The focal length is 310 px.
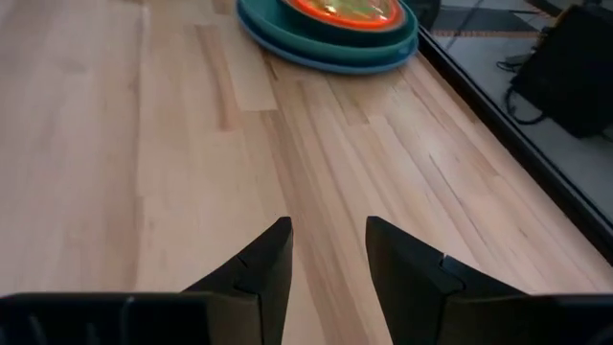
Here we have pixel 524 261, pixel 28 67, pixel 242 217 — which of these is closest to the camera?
pixel 242 217

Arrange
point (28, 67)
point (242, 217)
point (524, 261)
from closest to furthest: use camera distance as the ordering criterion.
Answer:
point (242, 217), point (524, 261), point (28, 67)

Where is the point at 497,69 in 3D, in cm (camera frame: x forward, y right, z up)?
(226.6, 142.0, 77.7)

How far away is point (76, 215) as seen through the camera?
220 millimetres

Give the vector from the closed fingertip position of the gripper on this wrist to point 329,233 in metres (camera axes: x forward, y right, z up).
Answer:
(0.139, 0.009, -0.028)

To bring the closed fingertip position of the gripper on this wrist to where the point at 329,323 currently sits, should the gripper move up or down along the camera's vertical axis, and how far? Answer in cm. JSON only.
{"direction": "down", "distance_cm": 8.0}

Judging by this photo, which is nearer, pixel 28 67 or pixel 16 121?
pixel 16 121

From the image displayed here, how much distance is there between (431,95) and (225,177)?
0.956 feet

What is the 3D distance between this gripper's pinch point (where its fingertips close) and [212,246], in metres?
0.14

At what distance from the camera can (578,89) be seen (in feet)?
5.76

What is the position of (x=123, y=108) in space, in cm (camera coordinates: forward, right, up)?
(29.1, -17.2, 6.3)

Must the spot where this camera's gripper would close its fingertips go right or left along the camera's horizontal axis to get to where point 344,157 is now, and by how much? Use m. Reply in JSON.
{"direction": "right", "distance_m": 0.028}

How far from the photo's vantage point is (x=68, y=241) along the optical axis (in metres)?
0.21

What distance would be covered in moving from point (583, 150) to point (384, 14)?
2.05m

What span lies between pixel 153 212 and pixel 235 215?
0.196 ft

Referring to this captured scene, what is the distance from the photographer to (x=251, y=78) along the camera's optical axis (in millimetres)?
356

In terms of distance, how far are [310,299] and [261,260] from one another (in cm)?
15.7

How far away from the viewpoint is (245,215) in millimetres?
244

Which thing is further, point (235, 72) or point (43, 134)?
point (235, 72)

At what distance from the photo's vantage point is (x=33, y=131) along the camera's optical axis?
257 mm

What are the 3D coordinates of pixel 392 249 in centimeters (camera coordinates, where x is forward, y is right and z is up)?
(8.2, 2.3, -2.0)

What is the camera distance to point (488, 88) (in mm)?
2057

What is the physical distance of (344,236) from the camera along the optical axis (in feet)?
0.82

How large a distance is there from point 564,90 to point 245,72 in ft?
7.18

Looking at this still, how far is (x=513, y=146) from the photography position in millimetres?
354

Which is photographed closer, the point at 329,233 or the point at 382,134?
the point at 329,233

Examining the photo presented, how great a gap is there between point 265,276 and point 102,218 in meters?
0.21
